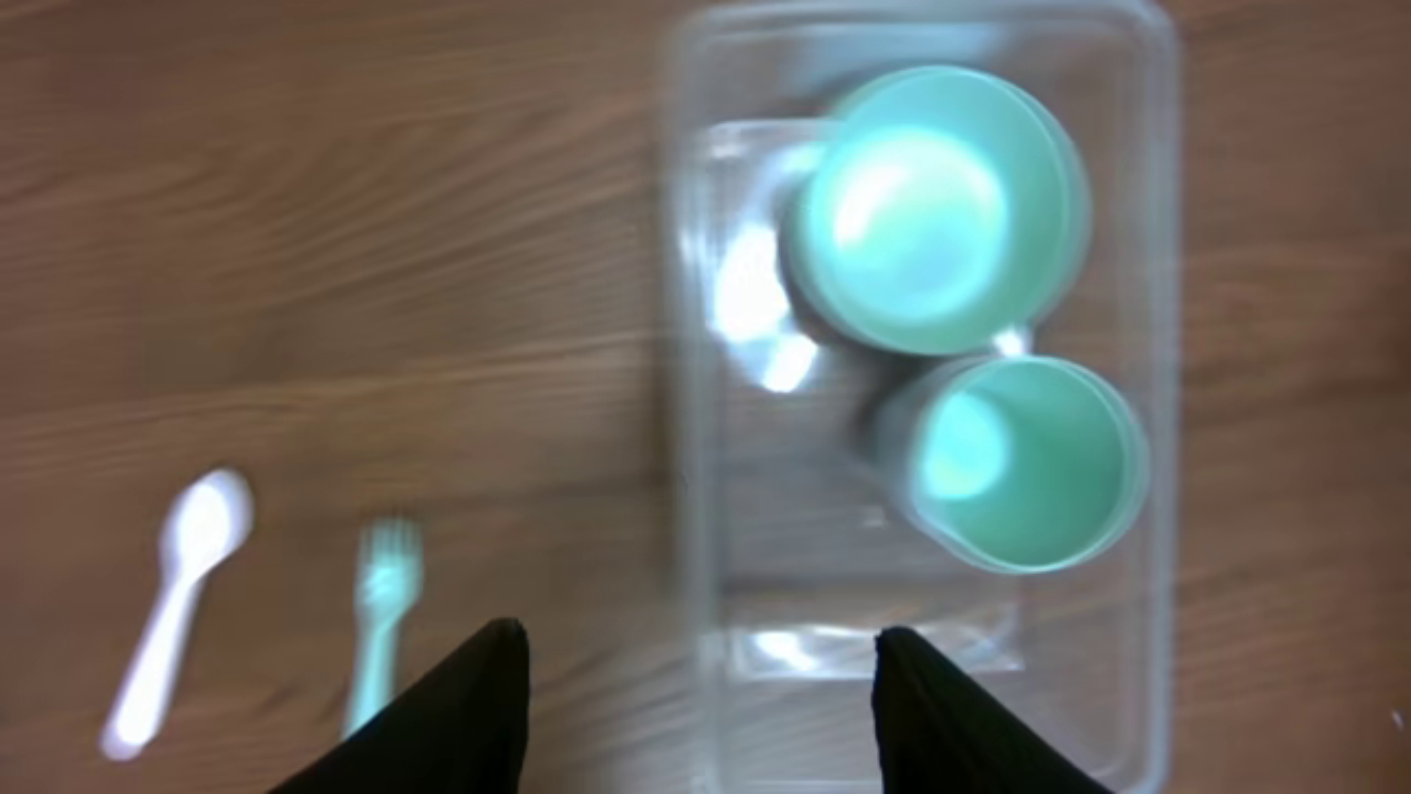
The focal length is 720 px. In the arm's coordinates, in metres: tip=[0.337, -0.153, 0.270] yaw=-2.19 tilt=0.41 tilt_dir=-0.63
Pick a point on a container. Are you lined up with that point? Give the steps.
Container: at (810, 570)
Where the gripper would land: (702, 439)
Error right in the image ~ 0.057 m
Error up in the image ~ -0.068 m
Image right, in the arm's axes = (cos(yaw), sin(yaw)) = (cos(-2.19), sin(-2.19)) = (-0.580, -0.814)
Image up, in the arm's axes = (-sin(yaw), cos(yaw)) = (0.814, -0.580)
Move = error right * image right + error up * image up = 0.057 * (-0.580, -0.814) + (-0.068) * (0.814, -0.580) = (-0.088, -0.007) m
Target = tip + move = (0.337, -0.153) + (-0.088, -0.007) = (0.249, -0.160) m
Length of the move = sqrt((-0.088)**2 + (-0.007)**2) = 0.088 m
Lined up (within 0.02 m)? 0.088 >= 0.02, so no
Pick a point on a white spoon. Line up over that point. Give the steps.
White spoon: at (208, 519)
Where the gripper would land: (702, 439)
Error right in the image ~ -0.257 m
Error up in the image ~ -0.046 m
Image right, in the arm's axes = (cos(yaw), sin(yaw)) = (cos(-2.19), sin(-2.19)) = (-0.580, -0.814)
Image up, in the arm's axes = (-sin(yaw), cos(yaw)) = (0.814, -0.580)
Move = error right * image right + error up * image up = -0.257 * (-0.580, -0.814) + (-0.046) * (0.814, -0.580) = (0.112, 0.236) m
Target = tip + move = (0.337, -0.153) + (0.112, 0.236) = (0.449, 0.083) m
Length of the move = sqrt(0.112**2 + 0.236**2) = 0.261 m
Lined up already (within 0.02 m)? 0.261 >= 0.02, so no
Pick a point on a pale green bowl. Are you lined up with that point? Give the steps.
Pale green bowl: at (942, 219)
Where the gripper would land: (702, 439)
Error right in the image ~ 0.114 m
Error up in the image ~ 0.111 m
Image right, in the arm's axes = (cos(yaw), sin(yaw)) = (cos(-2.19), sin(-2.19)) = (-0.580, -0.814)
Image up, in the arm's axes = (-sin(yaw), cos(yaw)) = (0.814, -0.580)
Move = error right * image right + error up * image up = 0.114 * (-0.580, -0.814) + 0.111 * (0.814, -0.580) = (0.024, -0.157) m
Target = tip + move = (0.337, -0.153) + (0.024, -0.157) = (0.361, -0.310) m
Length of the move = sqrt(0.024**2 + (-0.157)**2) = 0.159 m
Lined up (within 0.02 m)? 0.159 >= 0.02, so no
